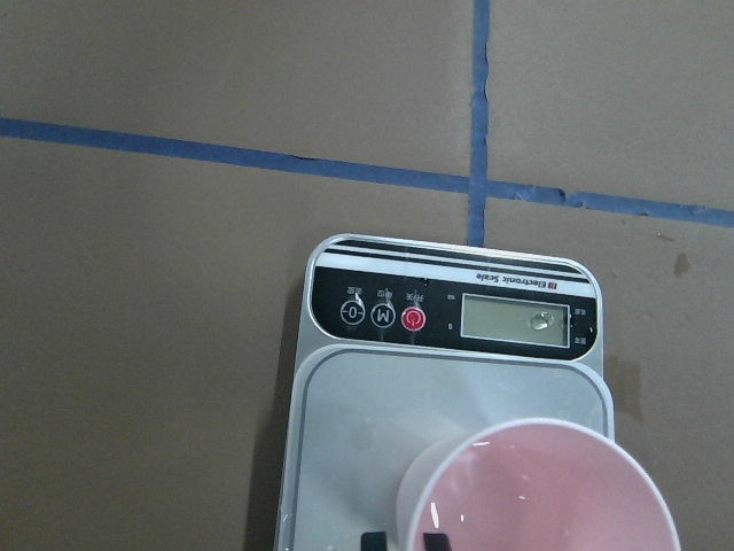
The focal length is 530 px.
Operator: Hey, which is nearer the camera, pixel x=704, y=85 or pixel x=273, y=450?
Robot: pixel x=273, y=450
Operator: Hey, which is nearer the camera, pixel x=413, y=462 or pixel x=162, y=70?
Robot: pixel x=413, y=462
Operator: Hey, which is nearer the camera, pixel x=685, y=217 or pixel x=438, y=354?
Robot: pixel x=438, y=354
Operator: What is the direct line distance between pixel x=438, y=354 and pixel x=273, y=450, in mm?
Robot: about 90 millimeters
